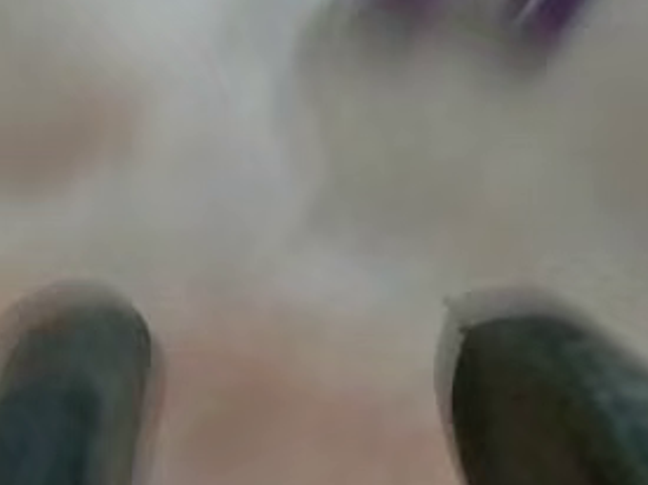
What depth would a depth sensor at the camera report for the point at (349, 15)?
Answer: 15.1 centimeters
What's the camera's distance to the point at (83, 147)?
Answer: 15.7 centimeters
Does the camera see the point at (187, 5) at a greater distance than the point at (611, 434)?
Answer: yes
From the camera's point of view, is the point at (639, 434) or the point at (269, 203) farther away?
Answer: the point at (269, 203)
what depth is the point at (340, 55) at
Answer: 15.4 centimeters
Work out how far the point at (340, 55) is from the point at (187, 5).
Answer: 2.5 centimeters
